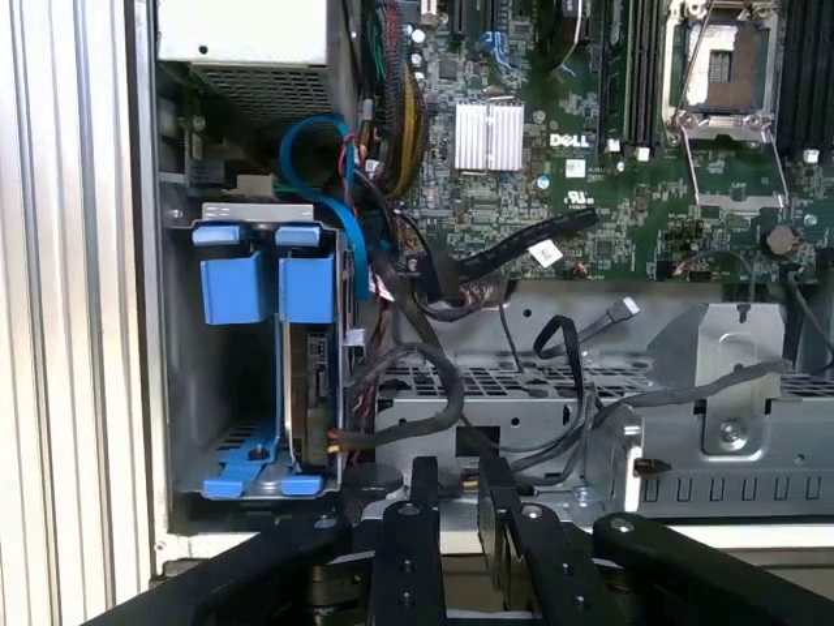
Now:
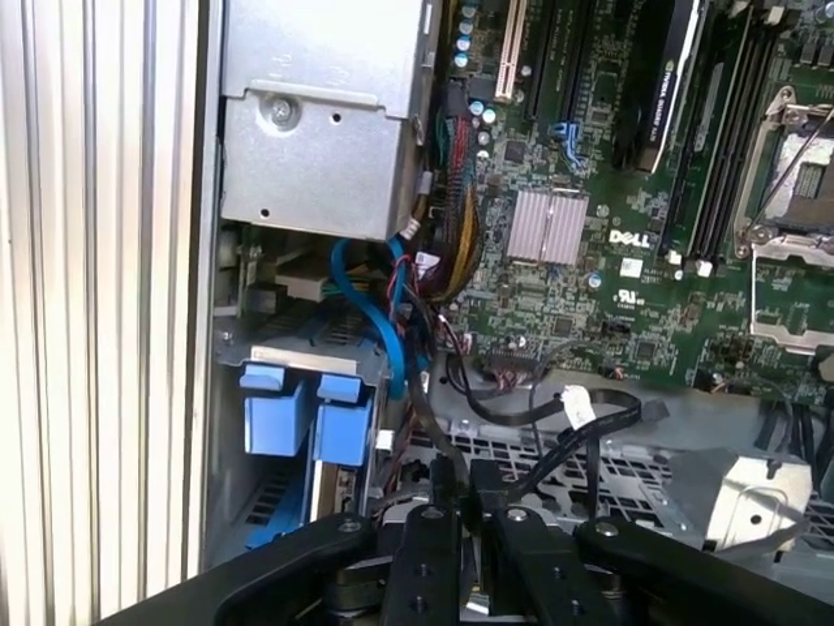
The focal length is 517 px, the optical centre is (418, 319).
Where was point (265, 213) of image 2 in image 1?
[203, 50]
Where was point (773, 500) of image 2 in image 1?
[749, 344]
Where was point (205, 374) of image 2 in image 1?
[155, 231]
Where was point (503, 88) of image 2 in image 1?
[428, 6]
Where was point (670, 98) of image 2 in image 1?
out of view
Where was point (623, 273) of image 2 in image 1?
[569, 174]
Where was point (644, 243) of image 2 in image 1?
[583, 143]
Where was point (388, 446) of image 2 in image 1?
[361, 344]
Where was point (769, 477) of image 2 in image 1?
[741, 321]
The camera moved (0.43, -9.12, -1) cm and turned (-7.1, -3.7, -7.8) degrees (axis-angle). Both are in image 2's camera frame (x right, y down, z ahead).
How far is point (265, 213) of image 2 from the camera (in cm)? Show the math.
Match in image 1: (203, 50)
Lens distortion: small
With the camera's turn undone = (203, 50) rotated by (7.1, 3.7, 7.8) degrees = (270, -57)
Shift in y = -57 - 213 = -270 px
Pixels from centre = -57 - 319 = -376 px
Depth = (focal length * move down - pixels from centre * move ahead) / shift = (517 * (-9.12) - (-376) * (-1)) / (-270) = (-4715.04 - 376) / (-270) = -5091.04 / (-270) = 18.9 cm
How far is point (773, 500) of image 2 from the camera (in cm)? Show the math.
Match in image 1: (749, 344)
Lens distortion: small
With the camera's turn undone = (749, 344) rotated by (7.1, 3.7, 7.8) degrees = (794, 329)
Shift in y = 329 - 500 = -171 px
Pixels from centre = 329 - 319 = 10 px
Depth = (focal length * move down - pixels from centre * move ahead) / shift = (517 * (-9.12) - 10 * (-1)) / (-171) = (-4715.04 - (-10)) / (-171) = -4705.04 / (-171) = 27.5 cm
